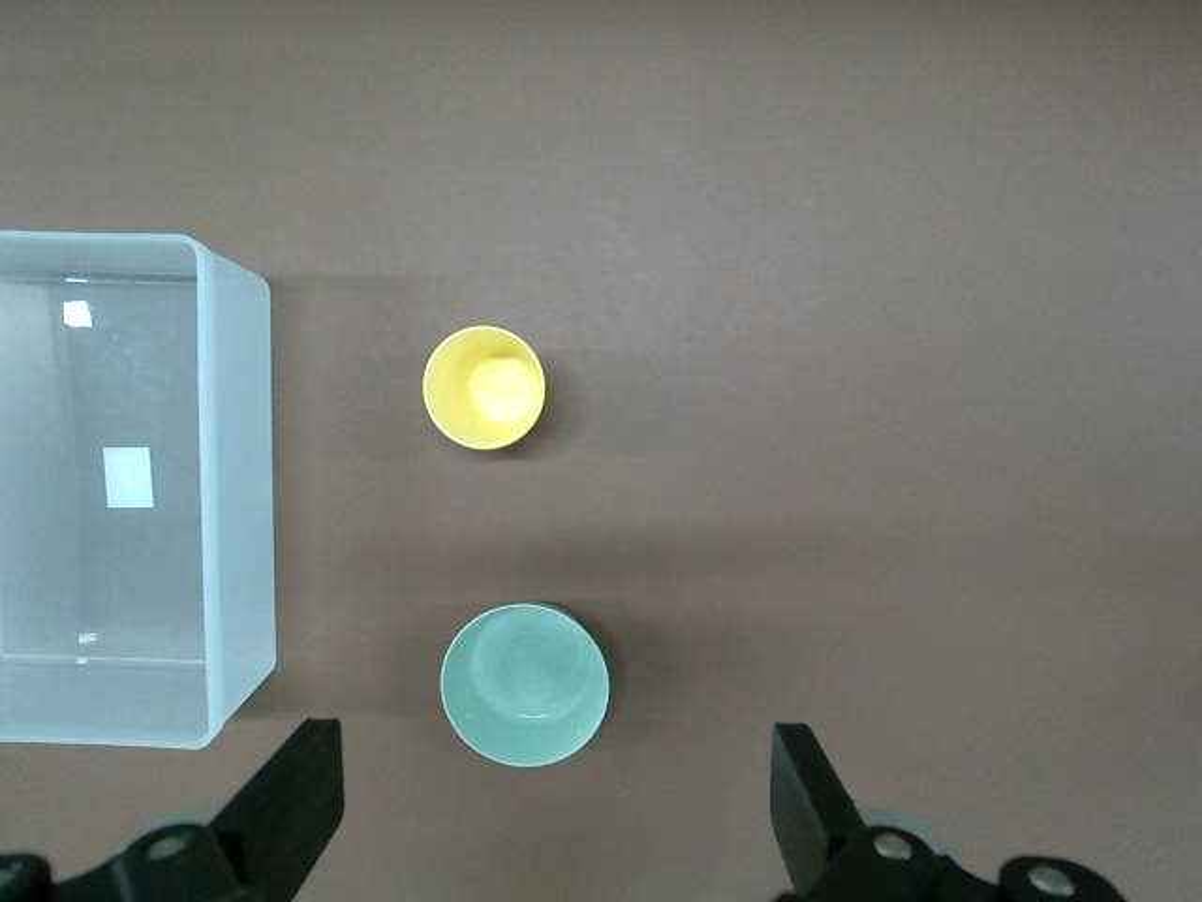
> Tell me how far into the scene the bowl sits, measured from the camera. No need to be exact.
56 centimeters.
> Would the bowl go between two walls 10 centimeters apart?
Nope.
